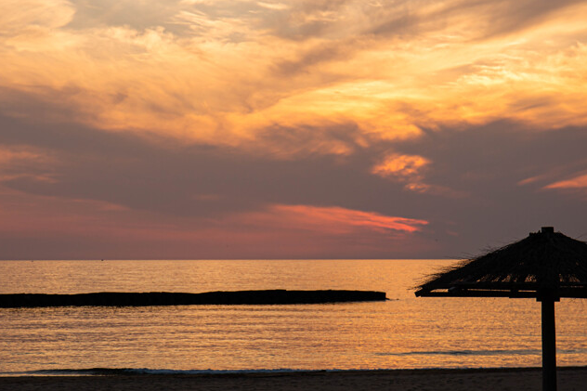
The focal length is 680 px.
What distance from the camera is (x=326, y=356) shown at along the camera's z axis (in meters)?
39.9

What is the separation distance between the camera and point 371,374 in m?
27.3

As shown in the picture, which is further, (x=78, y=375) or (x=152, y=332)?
(x=152, y=332)

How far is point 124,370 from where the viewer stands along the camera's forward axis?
101 feet

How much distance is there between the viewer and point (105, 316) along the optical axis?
76.9 metres

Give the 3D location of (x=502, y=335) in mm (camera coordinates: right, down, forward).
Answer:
(15862, 10751, 53864)

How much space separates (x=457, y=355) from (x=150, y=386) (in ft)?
76.7

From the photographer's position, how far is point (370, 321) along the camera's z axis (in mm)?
68244

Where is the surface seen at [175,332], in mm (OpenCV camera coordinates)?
(-9557, 11092, 54640)

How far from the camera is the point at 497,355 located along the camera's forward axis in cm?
4120

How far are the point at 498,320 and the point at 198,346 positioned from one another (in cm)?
3700

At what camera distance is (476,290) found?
523 inches

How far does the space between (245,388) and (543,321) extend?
490 inches

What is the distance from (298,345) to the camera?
1772 inches

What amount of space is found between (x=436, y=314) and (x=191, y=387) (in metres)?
59.8

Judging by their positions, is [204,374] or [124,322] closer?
[204,374]

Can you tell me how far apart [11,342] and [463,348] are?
3078 centimetres

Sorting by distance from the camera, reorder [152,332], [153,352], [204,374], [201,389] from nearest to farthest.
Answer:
1. [201,389]
2. [204,374]
3. [153,352]
4. [152,332]

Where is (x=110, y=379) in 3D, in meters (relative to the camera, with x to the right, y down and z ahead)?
(-6.99, 7.01, 25.66)

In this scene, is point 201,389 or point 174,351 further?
point 174,351

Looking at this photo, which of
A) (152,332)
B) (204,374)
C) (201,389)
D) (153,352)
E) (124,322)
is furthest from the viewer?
(124,322)

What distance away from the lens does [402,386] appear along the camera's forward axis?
77.4 feet

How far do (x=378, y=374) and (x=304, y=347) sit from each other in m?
17.2
